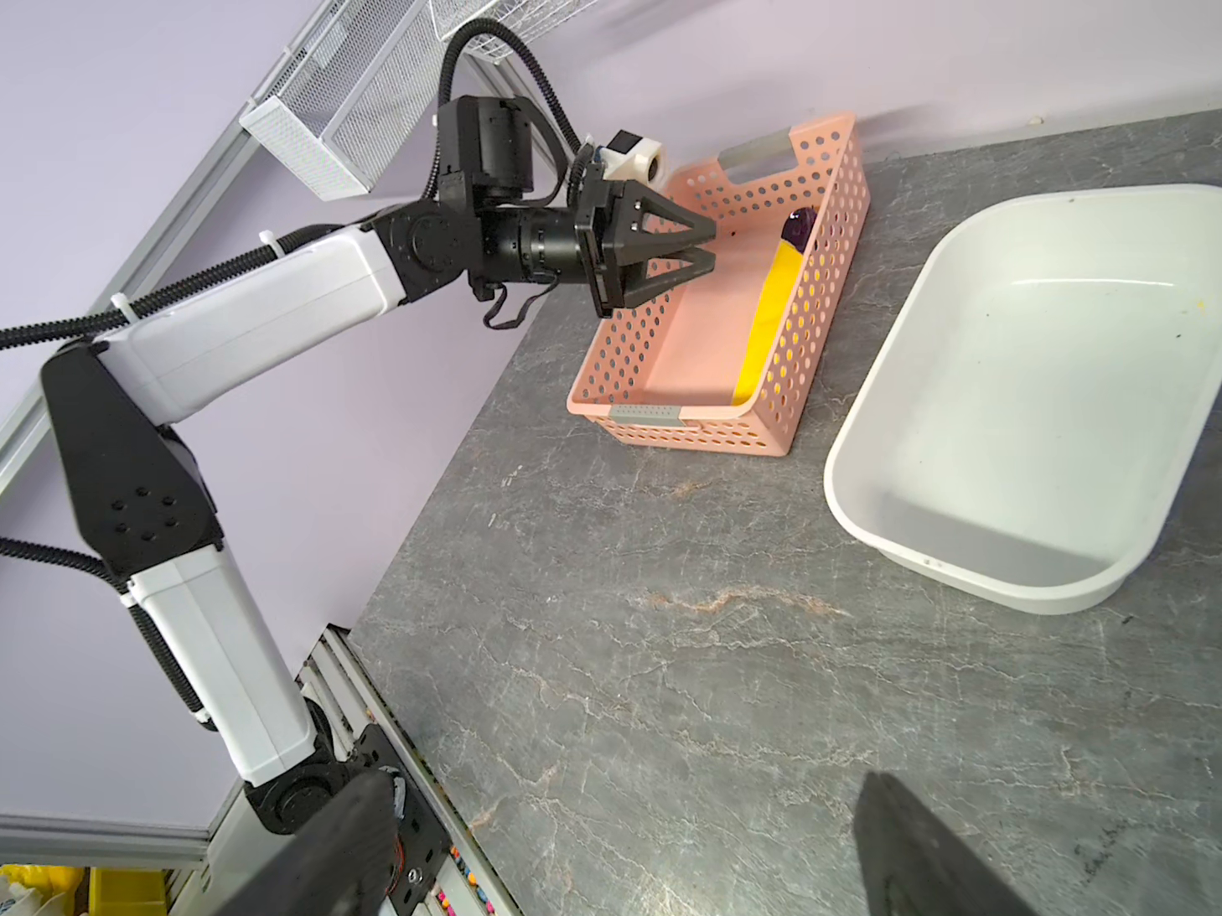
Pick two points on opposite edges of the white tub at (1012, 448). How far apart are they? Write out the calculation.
True size ≈ 25.0 cm
Opposite edges: (956, 586), (1119, 188)
Apparent size = √((1119 − 956)² + (586 − 188)²) = 430 px
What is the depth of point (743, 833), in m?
0.365
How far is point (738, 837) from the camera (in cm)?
36.5
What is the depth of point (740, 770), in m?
0.382
